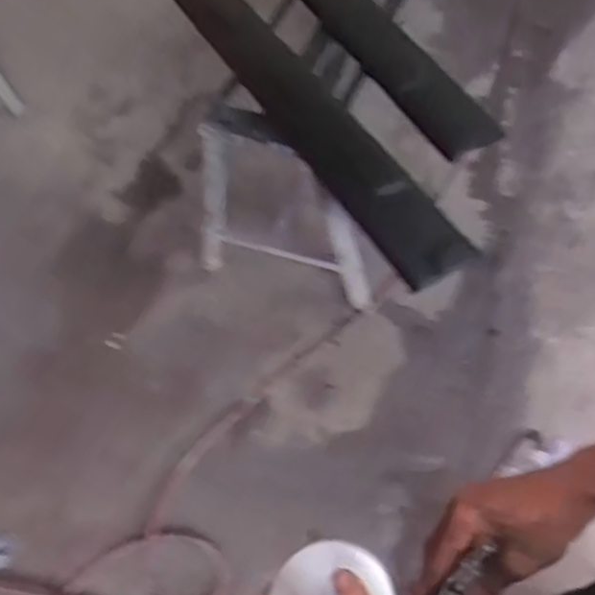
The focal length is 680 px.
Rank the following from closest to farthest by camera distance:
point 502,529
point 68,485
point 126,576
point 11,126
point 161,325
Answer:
point 502,529 → point 126,576 → point 68,485 → point 161,325 → point 11,126

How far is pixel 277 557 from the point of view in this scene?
4.331ft

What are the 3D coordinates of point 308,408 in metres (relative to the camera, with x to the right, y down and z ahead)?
(0.025, 0.249, 1.515)

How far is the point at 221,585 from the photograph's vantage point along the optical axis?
1.256 metres

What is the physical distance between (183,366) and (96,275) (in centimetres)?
34.3

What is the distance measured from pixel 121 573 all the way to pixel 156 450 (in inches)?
10.44

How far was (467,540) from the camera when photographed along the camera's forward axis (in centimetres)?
49.7

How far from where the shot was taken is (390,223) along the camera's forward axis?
115.5 cm

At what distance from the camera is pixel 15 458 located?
145.5 cm

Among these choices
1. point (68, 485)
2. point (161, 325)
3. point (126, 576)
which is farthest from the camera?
point (161, 325)

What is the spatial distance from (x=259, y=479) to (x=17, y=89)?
145.5cm

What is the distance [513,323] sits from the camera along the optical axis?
1566mm

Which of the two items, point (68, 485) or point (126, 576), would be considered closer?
point (126, 576)

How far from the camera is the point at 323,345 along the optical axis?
156.3 centimetres

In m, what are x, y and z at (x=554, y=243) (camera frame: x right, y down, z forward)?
(0.643, -0.136, 1.694)

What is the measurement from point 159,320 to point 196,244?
24.6cm

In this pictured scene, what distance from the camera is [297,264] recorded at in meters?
1.652

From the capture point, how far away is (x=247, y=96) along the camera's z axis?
136.7 centimetres

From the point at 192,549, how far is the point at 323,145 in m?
0.791

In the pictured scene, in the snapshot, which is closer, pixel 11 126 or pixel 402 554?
pixel 402 554

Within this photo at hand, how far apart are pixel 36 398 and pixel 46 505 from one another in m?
0.235

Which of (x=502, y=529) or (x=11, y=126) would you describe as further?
(x=11, y=126)

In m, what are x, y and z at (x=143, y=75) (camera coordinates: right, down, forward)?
(-0.463, -0.668, 2.074)
